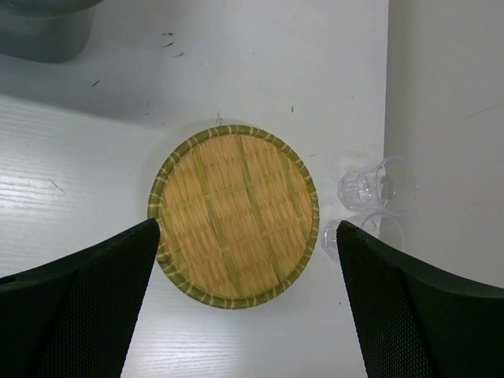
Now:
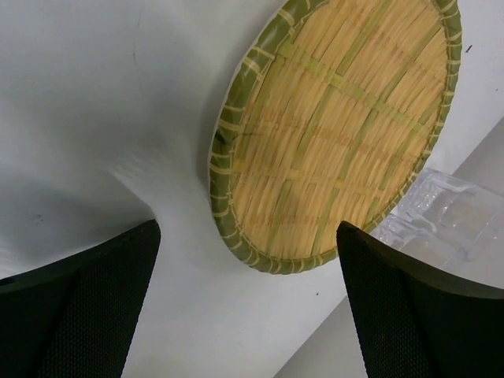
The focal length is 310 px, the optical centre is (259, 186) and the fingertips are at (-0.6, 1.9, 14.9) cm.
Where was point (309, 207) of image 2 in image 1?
[255, 257]
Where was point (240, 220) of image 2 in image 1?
[207, 288]
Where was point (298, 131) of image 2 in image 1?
[208, 230]
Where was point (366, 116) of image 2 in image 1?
[246, 193]
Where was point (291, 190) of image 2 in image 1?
[232, 256]
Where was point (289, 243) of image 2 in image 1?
[255, 283]
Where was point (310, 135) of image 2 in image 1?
[218, 226]
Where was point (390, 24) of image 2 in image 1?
[211, 158]
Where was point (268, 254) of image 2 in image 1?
[243, 296]
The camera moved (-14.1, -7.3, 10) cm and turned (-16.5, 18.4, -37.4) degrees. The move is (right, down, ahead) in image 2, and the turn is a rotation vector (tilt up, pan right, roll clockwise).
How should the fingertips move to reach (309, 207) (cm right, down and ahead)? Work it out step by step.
Same point in image 1: (255, 257)
Lens distortion: small
Corrected for the turn = (255, 257) rotated by (16.5, -18.4, 37.4) degrees = (143, 123)
Disparity in x = 143 - 309 = -166 px
Pixels from centre = 143 - 259 = -116 px
Depth = (focal length * move right - pixels from centre * move ahead) / disparity = (310 * (-14.1) - (-116) * 10) / (-166) = (-4371 - (-1160)) / (-166) = -3211 / (-166) = 19.3 cm
Right of the camera = (x - centre x) * depth / focal length = (309 - 259) * 19.3 / 310 = 3.1 cm
Down from the camera = (y - centre y) * depth / focal length = (207 - 186) * 19.3 / 310 = 1.3 cm
Offset = (right, down, depth) - fingertips = (3.1, 1.3, 19.3) - (-0.6, 1.9, 14.9) = (3.7, -0.6, 4.4) cm
Between the fingers? no
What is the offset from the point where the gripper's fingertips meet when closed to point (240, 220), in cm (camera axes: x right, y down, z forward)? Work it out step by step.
Same point in image 1: (207, 288)
Lens distortion: small
Corrected for the turn = (207, 288) rotated by (16.5, -18.4, 37.4) degrees = (75, 117)
Disparity in x = 75 - 240 = -165 px
Pixels from centre = 75 - 259 = -184 px
Depth = (focal length * move right - pixels from centre * move ahead) / disparity = (310 * (-14.1) - (-184) * 10) / (-165) = (-4371 - (-1840)) / (-165) = -2531 / (-165) = 15.3 cm
Right of the camera = (x - centre x) * depth / focal length = (240 - 259) * 15.3 / 310 = -0.9 cm
Down from the camera = (y - centre y) * depth / focal length = (220 - 186) * 15.3 / 310 = 1.7 cm
Offset = (right, down, depth) - fingertips = (-0.9, 1.7, 15.3) - (-0.6, 1.9, 14.9) = (-0.3, -0.2, 0.4) cm
Between the fingers? yes
